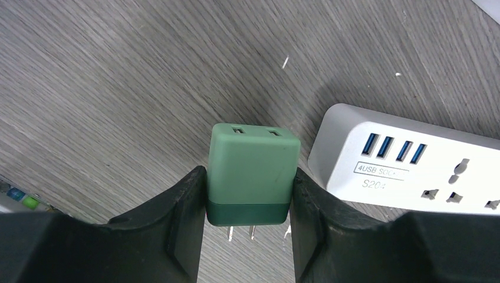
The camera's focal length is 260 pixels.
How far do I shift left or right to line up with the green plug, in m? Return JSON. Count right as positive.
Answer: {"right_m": 0.004}
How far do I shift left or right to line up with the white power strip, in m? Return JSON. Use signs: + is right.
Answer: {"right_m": 0.093}
